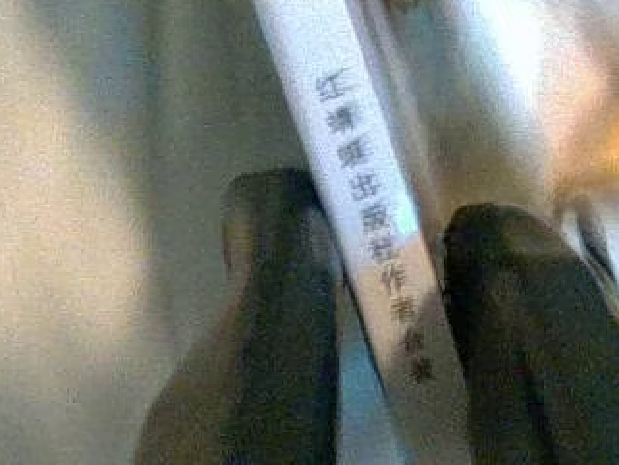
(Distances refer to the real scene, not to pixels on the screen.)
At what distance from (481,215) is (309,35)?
2.8 cm

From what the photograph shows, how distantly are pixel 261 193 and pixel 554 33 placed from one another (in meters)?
0.182

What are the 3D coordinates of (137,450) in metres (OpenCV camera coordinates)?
(-0.014, 0.018, 0.069)

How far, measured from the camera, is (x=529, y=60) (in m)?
0.226

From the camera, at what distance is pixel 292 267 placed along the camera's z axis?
0.077 meters

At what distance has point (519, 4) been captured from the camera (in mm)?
234

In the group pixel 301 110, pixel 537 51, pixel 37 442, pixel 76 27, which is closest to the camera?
pixel 301 110

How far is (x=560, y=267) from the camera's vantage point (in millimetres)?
78

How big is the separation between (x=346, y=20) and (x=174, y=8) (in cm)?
8.0

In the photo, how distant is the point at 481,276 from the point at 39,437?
65mm

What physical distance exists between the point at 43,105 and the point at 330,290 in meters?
0.074

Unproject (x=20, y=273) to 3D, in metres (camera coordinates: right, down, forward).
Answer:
(-0.042, 0.006, 0.117)

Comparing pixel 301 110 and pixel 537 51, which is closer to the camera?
pixel 301 110

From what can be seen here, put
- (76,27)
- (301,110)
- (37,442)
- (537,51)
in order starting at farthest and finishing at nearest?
(537,51), (76,27), (37,442), (301,110)

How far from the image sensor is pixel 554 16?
0.243 m

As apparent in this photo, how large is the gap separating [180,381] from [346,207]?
0.025 metres

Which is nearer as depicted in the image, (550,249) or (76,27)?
(550,249)

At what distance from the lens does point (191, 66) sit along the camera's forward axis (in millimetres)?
148

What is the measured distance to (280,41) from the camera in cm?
7.9

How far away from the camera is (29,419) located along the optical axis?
10.9 cm

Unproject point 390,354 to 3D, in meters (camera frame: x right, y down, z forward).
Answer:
(0.009, 0.013, 0.085)

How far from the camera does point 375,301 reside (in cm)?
8.5

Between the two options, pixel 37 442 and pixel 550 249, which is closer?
pixel 550 249
